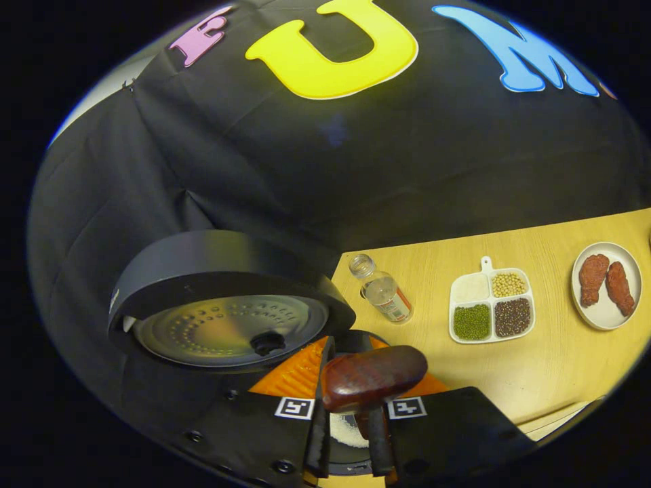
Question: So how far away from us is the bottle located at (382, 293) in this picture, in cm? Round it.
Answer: 34 centimeters

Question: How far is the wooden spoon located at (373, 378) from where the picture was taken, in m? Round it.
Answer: 0.06 meters

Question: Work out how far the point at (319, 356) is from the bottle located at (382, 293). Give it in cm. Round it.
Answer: 25 centimeters

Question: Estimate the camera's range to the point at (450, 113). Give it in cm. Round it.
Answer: 29 centimeters

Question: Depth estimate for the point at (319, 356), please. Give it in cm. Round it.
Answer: 11 centimeters

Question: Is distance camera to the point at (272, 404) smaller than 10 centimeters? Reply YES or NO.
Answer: YES

